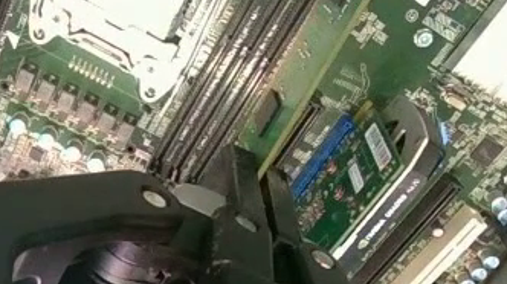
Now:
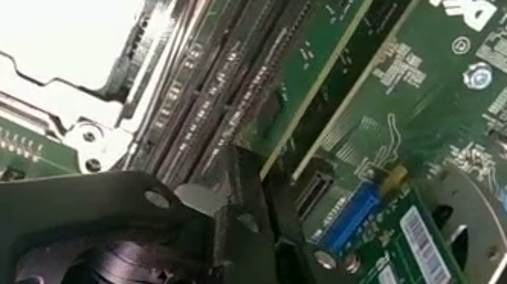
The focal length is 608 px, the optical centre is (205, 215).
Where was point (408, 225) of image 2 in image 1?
[369, 134]
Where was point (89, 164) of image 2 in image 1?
[146, 92]
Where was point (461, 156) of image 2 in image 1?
[413, 97]
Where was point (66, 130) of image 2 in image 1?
[134, 64]
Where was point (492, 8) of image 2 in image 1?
out of view
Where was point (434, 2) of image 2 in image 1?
out of view
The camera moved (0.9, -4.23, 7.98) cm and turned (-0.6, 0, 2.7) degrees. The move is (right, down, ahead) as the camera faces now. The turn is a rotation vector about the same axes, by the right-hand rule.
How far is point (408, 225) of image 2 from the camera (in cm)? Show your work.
Match in image 1: (369, 134)
Lens distortion: small
With the camera's turn undone = (369, 134) rotated by (0.6, 0, -2.7) degrees = (365, 120)
Disparity in y = 120 − 225 = -105 px
Pixels from centre = 120 − 215 = -95 px
Depth = (focal length × move down − pixels from centre × move ahead) ÷ disparity = (608 × (-4.23) − (-95) × 7.98) ÷ (-105) = (-2571.84 − (-758.1)) ÷ (-105) = -1813.74 ÷ (-105) = 17.3 cm
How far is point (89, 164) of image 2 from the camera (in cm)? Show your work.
Match in image 1: (146, 92)
Lens distortion: small
With the camera's turn undone = (146, 92) rotated by (0.6, 0, -2.7) degrees = (140, 88)
Disparity in y = 88 − 164 = -76 px
Pixels from centre = 88 − 215 = -127 px
Depth = (focal length × move down − pixels from centre × move ahead) ÷ disparity = (608 × (-4.23) − (-127) × 7.98) ÷ (-76) = (-2571.84 − (-1013.46)) ÷ (-76) = -1558.38 ÷ (-76) = 20.5 cm
